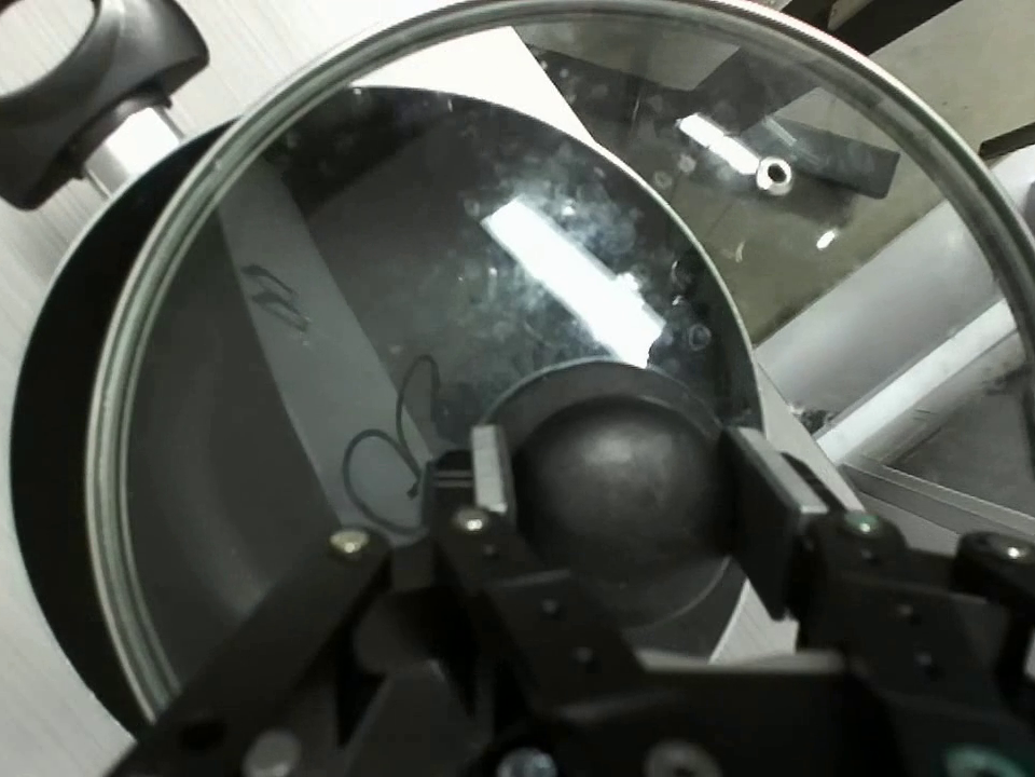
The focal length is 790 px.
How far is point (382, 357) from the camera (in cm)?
20.8
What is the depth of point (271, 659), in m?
0.096
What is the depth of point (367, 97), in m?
0.207
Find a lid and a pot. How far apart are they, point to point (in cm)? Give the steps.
Lid: at (574, 281), depth ≈ 20.6 cm
Pot: at (57, 432), depth ≈ 26.3 cm
Difference across the image ≈ 16.9 cm
Depth difference = 26.3 − 20.6 = 5.7 cm
Straight-line distance = √(difference across the image² + depth difference²) = √(16.9² + 5.7²) = 17.8 cm
